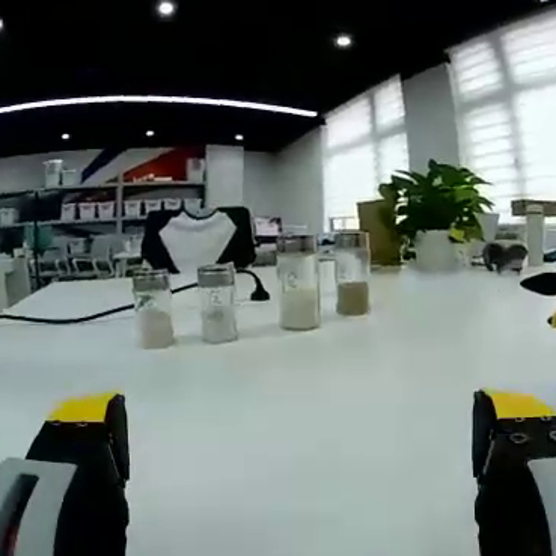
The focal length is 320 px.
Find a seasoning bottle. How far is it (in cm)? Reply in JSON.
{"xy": [297, 261], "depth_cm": 38.9}
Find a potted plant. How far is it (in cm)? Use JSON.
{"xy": [437, 207], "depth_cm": 92.4}
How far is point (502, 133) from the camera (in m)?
2.070
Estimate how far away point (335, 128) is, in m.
4.162
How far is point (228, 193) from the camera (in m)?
5.209
